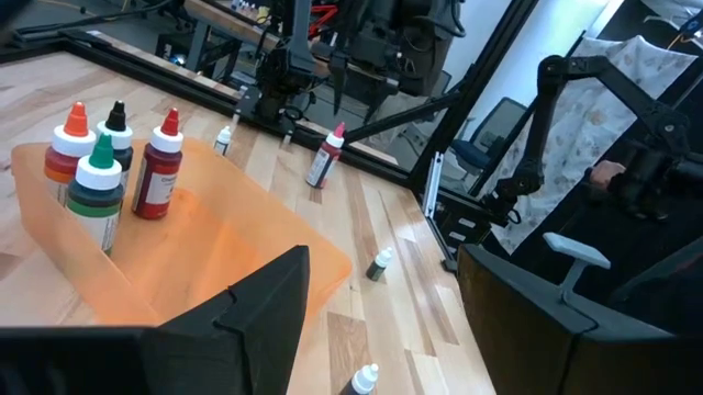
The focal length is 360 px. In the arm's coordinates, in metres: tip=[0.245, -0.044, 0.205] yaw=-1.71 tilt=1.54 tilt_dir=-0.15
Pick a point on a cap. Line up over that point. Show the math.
Cap: at (99, 173)
Where the gripper would land: below the picture
Offset right in the picture ≈ -0.171 m
Offset up in the picture ≈ 0.154 m
Picture right, in the arm's axes = (cos(yaw), sin(yaw)) = (cos(-1.71), sin(-1.71)) = (-0.139, -0.990)
Picture up, in the arm's axes = (-sin(yaw), cos(yaw)) = (0.990, -0.139)
Move = offset right × picture right + offset up × picture up = -0.171 × (-0.139, -0.990) + 0.154 × (0.990, -0.139) = (0.176, 0.148) m
New position = tip + move = (0.245, -0.044) + (0.176, 0.148) = (0.421, 0.104) m
Length of the move = √(0.176² + 0.148²) = 0.230 m
Lined up already (within 0.02 m)? 0.230 ≥ 0.02, so no
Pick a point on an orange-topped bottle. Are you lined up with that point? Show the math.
Orange-topped bottle: at (74, 137)
Where the gripper would land: below the picture
Offset right in the picture ≈ -0.210 m
Offset up in the picture ≈ 0.182 m
Picture right, in the arm's axes = (cos(yaw), sin(yaw)) = (cos(-1.71), sin(-1.71)) = (-0.139, -0.990)
Picture up, in the arm's axes = (-sin(yaw), cos(yaw)) = (0.990, -0.139)
Move = offset right × picture right + offset up × picture up = -0.210 × (-0.139, -0.990) + 0.182 × (0.990, -0.139) = (0.209, 0.183) m
New position = tip + move = (0.245, -0.044) + (0.209, 0.183) = (0.454, 0.139) m
Length of the move = √(0.209² + 0.183²) = 0.278 m
Lined up (within 0.02 m)? 0.278 ≥ 0.02, so no
